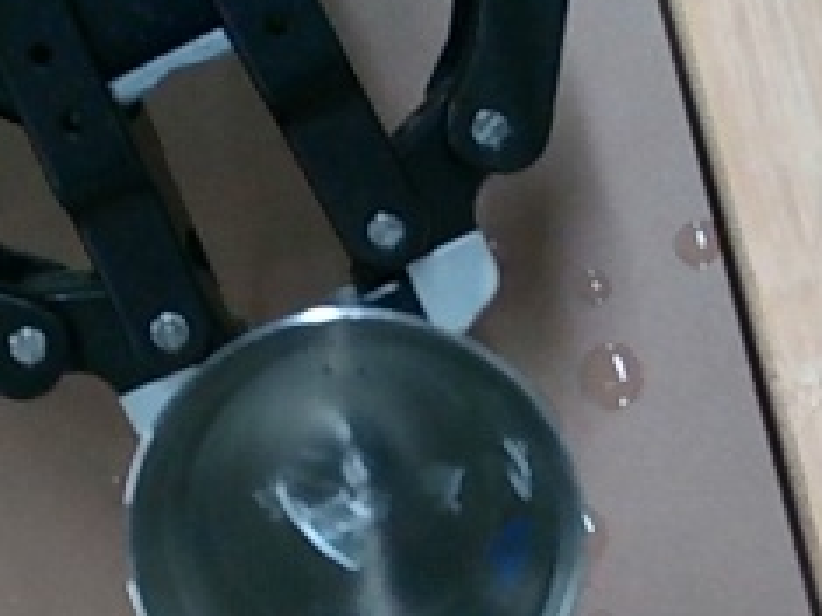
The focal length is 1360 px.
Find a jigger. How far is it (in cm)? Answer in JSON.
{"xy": [355, 505], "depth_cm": 15.6}
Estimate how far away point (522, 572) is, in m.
0.155
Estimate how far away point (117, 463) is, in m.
0.281
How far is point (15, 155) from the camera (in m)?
0.293
